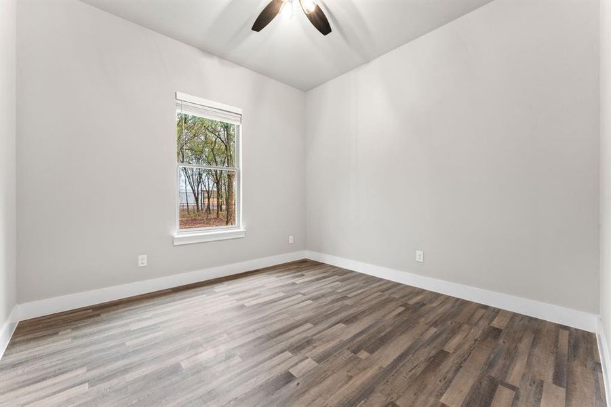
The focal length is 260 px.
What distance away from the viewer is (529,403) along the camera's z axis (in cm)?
132

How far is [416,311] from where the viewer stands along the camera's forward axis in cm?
237

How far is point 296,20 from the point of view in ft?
8.85

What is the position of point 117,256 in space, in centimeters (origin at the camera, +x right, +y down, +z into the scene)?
(-189, 53, 265)

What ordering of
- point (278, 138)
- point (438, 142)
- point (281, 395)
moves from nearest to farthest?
point (281, 395), point (438, 142), point (278, 138)

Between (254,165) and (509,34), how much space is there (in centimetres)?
308

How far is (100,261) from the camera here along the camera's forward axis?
101 inches

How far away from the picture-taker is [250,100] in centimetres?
372

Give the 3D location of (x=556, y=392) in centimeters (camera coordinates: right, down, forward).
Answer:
(132, 100, 139)

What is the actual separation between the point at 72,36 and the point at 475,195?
408 centimetres

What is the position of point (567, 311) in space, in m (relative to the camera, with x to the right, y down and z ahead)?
(2.09, 0.86, 2.10)

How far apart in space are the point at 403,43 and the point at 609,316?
3.03m

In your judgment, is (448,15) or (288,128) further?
(288,128)

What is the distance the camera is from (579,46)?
2.05 metres

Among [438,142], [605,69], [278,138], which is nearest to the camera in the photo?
[605,69]

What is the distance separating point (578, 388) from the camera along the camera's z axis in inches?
56.0

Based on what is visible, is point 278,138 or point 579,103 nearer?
point 579,103

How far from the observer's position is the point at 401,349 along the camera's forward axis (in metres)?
1.78

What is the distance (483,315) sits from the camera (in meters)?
2.28

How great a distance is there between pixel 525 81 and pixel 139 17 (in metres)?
3.69

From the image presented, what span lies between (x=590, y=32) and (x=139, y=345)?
405 cm

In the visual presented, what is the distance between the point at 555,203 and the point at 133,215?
12.8ft
